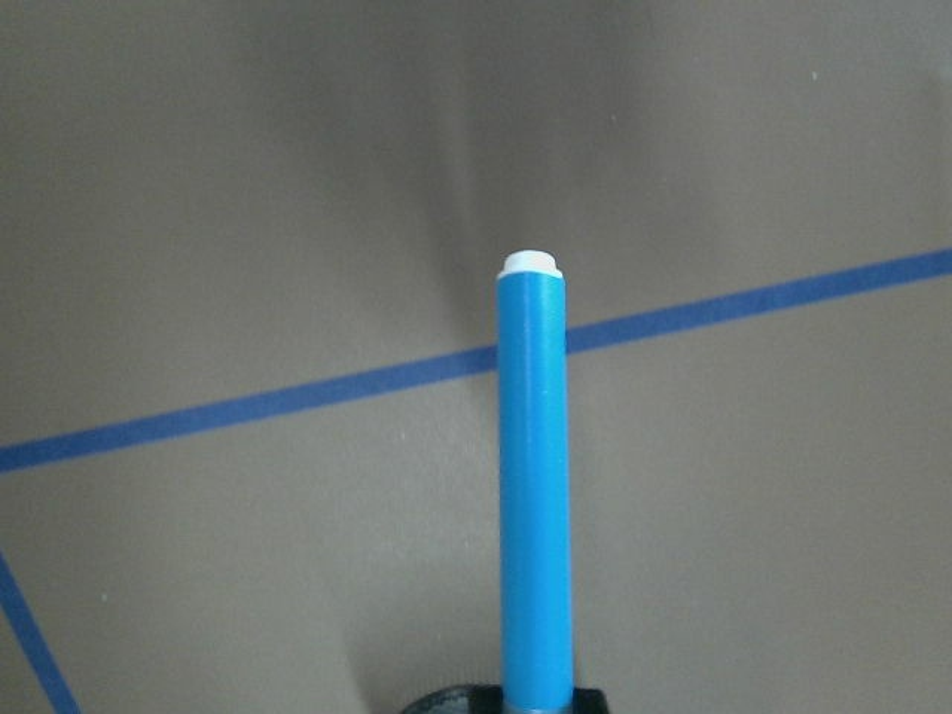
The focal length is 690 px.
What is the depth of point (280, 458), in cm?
26.1
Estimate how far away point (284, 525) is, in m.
0.269
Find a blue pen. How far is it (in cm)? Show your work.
Location: (530, 286)
Endpoints: (500, 483), (567, 481)
Span in pixels = √((567 − 500)² + (483 − 481)²) = 67 px
Actual span ≈ 1.4 cm
Depth = focal length × actual span / span in pixels = 690 × 1.4 / 67 = 14.4 cm
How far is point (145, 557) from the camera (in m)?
0.268
